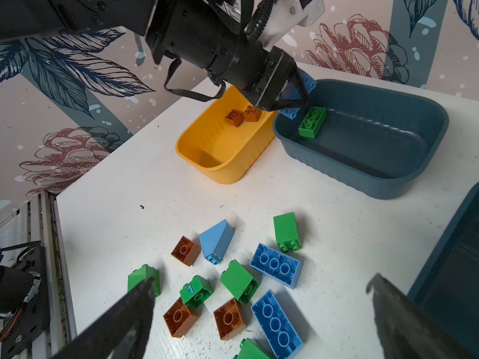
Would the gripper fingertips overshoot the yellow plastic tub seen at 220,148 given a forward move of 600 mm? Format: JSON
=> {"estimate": true}
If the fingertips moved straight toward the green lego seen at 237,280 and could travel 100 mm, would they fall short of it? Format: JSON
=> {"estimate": true}
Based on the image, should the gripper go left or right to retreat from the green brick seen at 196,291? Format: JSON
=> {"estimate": "right"}
